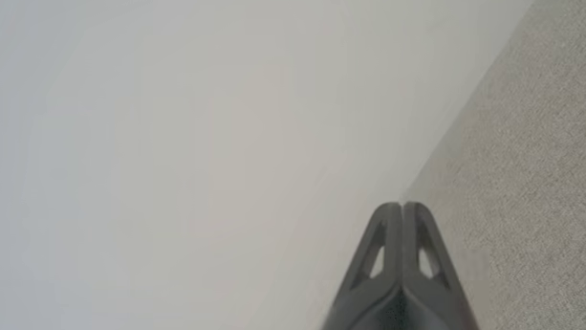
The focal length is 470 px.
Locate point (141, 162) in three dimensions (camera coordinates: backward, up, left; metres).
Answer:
(-0.706, 0.006, 0.203)

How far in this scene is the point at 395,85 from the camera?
62.1 cm

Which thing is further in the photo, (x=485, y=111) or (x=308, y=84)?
(x=308, y=84)

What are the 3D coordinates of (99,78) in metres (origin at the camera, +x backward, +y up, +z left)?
(-0.642, 0.109, 0.236)

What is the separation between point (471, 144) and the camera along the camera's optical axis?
34.7 cm

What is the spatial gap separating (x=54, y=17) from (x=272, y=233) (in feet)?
1.334

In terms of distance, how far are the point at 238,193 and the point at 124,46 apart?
250 millimetres

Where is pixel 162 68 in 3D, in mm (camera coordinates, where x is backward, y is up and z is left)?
(-630, 123, 161)

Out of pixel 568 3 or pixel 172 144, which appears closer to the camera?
pixel 568 3

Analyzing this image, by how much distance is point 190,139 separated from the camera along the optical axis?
0.683 metres

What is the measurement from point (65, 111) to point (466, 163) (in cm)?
53.2

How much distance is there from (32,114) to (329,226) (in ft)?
1.393

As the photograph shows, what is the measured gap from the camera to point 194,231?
0.767 meters

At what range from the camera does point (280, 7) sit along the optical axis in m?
0.579

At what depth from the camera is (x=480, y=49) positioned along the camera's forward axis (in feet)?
1.911

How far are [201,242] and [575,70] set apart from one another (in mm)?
635

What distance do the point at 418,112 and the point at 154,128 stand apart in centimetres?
35.7

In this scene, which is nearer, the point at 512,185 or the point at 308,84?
the point at 512,185

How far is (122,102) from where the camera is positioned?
25.91 inches

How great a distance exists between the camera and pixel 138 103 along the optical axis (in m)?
0.659

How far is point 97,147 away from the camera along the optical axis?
697mm
